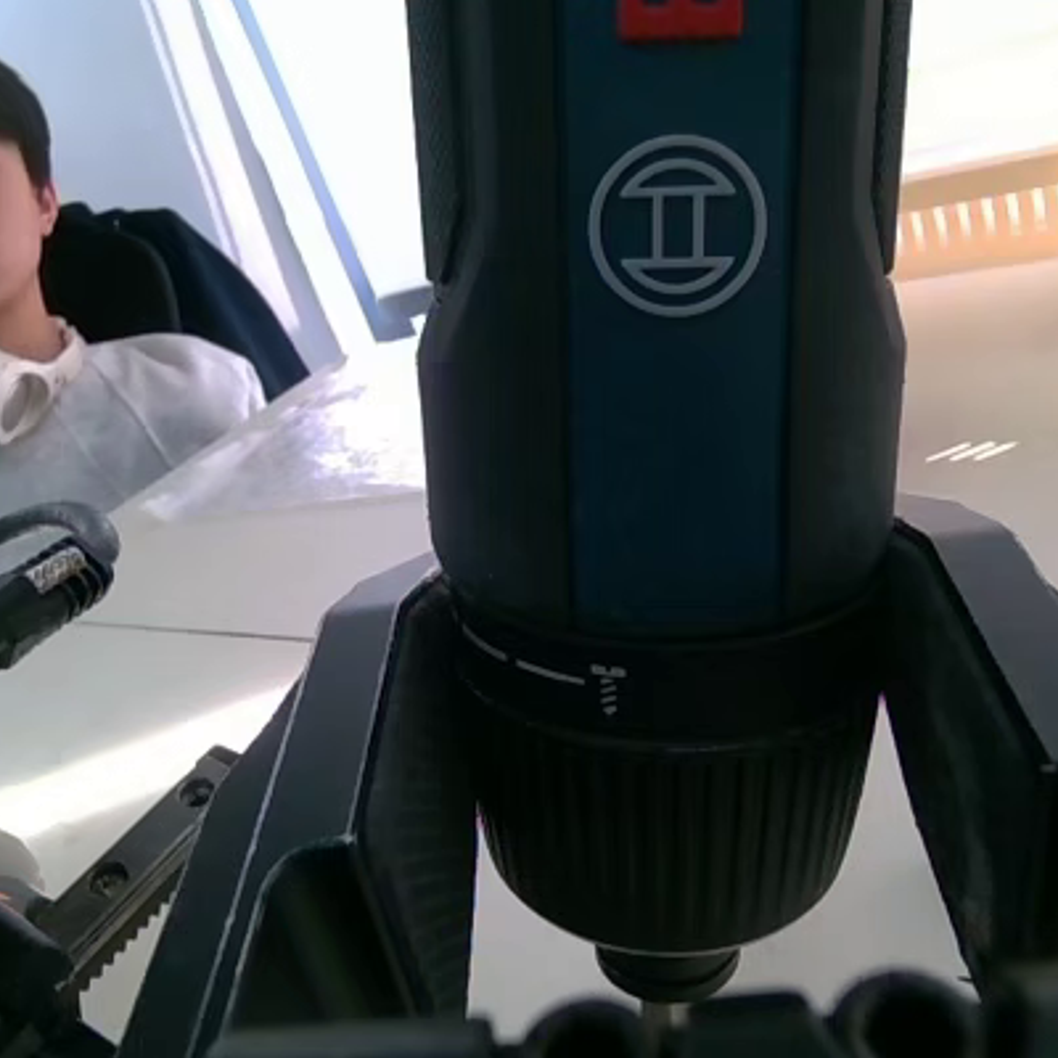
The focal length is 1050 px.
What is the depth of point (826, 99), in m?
0.063
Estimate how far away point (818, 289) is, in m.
0.066
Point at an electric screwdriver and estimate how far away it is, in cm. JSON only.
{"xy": [654, 273], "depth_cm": 6.5}
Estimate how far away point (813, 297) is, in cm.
6.6
